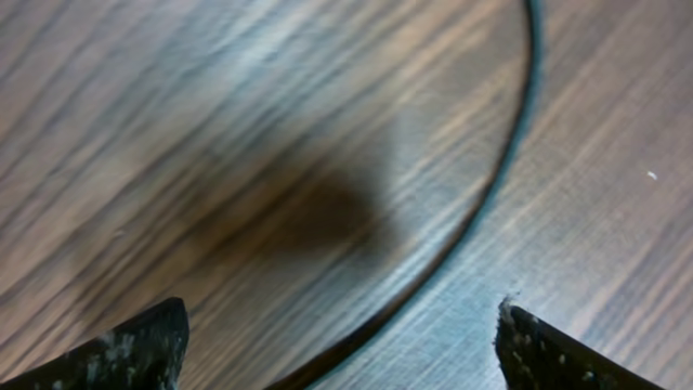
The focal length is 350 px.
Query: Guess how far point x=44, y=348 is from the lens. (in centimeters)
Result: 10.9 cm
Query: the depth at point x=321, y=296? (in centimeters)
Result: 12.1 cm
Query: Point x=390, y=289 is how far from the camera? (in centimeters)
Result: 12.5 cm
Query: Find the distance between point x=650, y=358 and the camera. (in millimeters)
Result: 150 mm
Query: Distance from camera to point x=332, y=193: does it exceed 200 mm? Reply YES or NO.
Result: NO
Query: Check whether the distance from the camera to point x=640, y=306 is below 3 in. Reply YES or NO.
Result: NO
